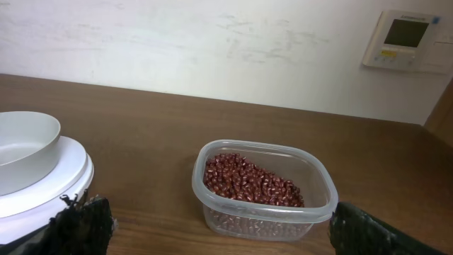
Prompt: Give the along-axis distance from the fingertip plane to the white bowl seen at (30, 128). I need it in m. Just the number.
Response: 0.203

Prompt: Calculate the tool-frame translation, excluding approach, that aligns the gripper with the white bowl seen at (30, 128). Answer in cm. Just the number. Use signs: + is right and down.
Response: -26.1, 5.7

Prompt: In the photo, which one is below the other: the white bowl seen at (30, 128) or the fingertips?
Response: the fingertips

